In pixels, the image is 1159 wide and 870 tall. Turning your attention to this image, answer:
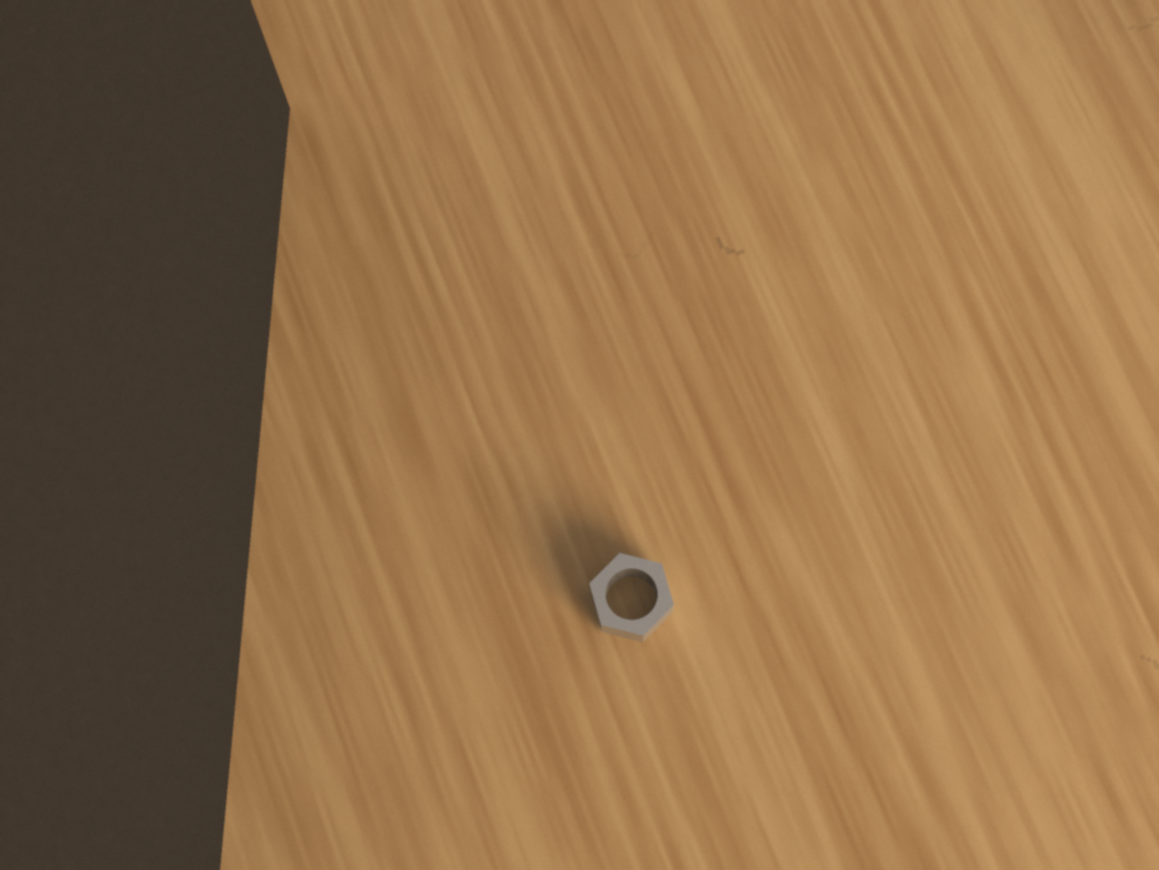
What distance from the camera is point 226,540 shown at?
315mm

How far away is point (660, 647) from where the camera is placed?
328 mm

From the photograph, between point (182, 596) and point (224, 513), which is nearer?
point (182, 596)

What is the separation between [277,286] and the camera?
13.70 inches

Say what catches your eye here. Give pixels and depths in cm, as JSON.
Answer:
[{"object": "nut", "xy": [631, 569], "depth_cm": 32.6}]

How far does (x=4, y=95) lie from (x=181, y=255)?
0.079m

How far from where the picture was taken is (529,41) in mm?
361

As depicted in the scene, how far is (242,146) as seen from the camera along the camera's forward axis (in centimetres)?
31.7

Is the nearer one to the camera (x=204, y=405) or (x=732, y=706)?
(x=204, y=405)

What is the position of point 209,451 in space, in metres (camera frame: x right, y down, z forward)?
(-0.058, 0.003, 0.300)

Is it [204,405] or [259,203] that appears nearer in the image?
[204,405]

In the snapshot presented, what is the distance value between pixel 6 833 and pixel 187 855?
0.090 metres

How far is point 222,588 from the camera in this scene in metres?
0.313

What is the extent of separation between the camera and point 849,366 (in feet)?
1.121

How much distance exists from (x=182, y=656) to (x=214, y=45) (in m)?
0.094

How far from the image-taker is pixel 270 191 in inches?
13.47

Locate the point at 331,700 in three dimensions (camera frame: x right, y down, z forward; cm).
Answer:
(-4.2, 4.5, 32.7)

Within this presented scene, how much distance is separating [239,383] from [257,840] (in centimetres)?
7.7
